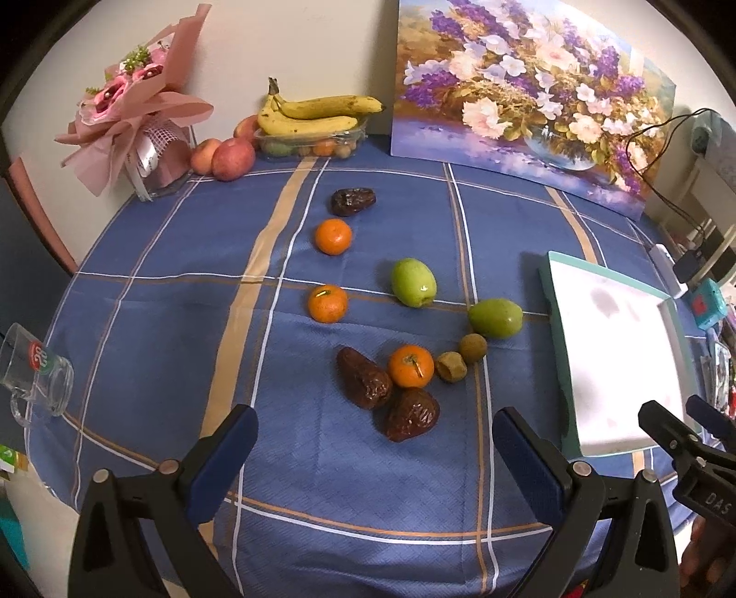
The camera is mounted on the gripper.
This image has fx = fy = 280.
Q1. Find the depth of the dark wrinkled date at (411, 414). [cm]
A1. The depth of the dark wrinkled date at (411, 414) is 19 centimetres.

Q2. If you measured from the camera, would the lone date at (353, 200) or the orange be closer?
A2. Looking at the lone date at (353, 200) and the orange, what sits nearer the lens is the orange.

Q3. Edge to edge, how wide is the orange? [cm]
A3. To grasp the orange, the gripper must open about 4 centimetres.

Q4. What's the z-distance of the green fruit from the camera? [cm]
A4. The distance from the camera to the green fruit is 23 centimetres.

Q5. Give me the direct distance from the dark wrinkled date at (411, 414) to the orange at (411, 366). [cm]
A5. The direct distance between the dark wrinkled date at (411, 414) and the orange works out to 4 centimetres.

